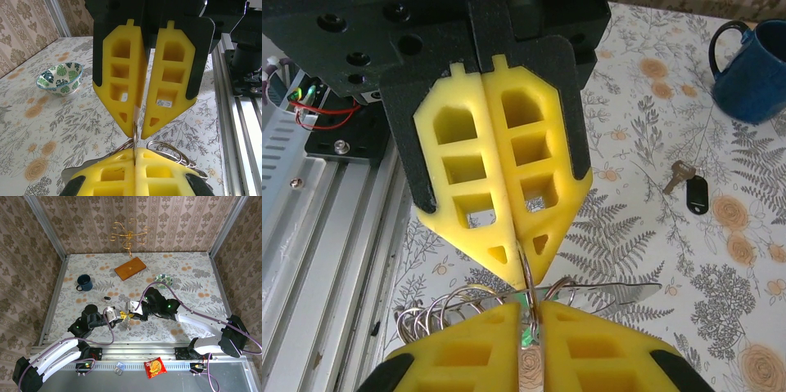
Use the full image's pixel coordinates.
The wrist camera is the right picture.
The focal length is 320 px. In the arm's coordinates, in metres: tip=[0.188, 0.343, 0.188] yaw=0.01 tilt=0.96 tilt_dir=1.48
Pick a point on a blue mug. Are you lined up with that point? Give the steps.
Blue mug: at (754, 73)
Where the gripper would land if lowered vertically: (495, 353)
Error right in the image ≈ 0.272 m
Error up in the image ≈ 0.272 m
Image right, in the arm's axes = (cos(yaw), sin(yaw)) = (cos(0.01), sin(0.01)) = (1.000, 0.010)
Image up, in the arm's axes = (-sin(yaw), cos(yaw)) = (-0.010, 1.000)
Move = error right × image right + error up × image up = 0.272 × (1.000, 0.010) + 0.272 × (-0.010, 1.000) = (0.269, 0.275) m
Goal = tip + move = (0.188, 0.343) + (0.269, 0.275) = (0.457, 0.618) m
Distance to move = √(0.269² + 0.275²) = 0.385 m
Lined up (within 0.02 m)? 0.385 ≥ 0.02, so no
